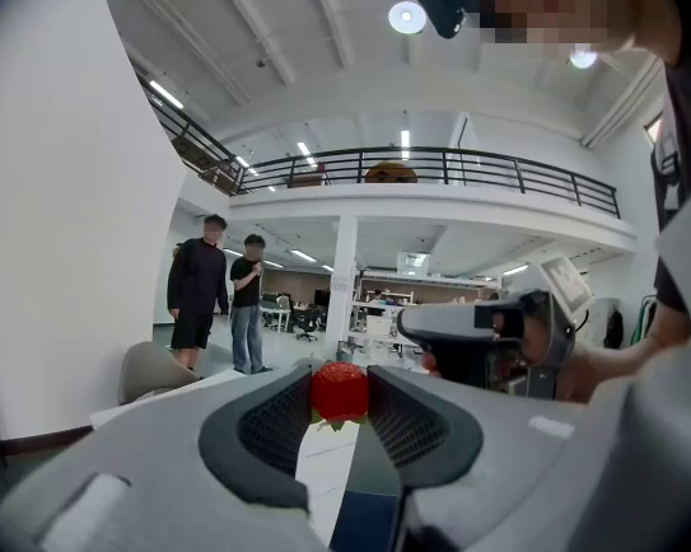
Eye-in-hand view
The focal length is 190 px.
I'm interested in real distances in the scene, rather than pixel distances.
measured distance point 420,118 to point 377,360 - 561 cm
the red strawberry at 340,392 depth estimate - 10 cm
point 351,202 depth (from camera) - 265 cm
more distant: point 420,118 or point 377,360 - point 420,118
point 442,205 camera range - 236 cm
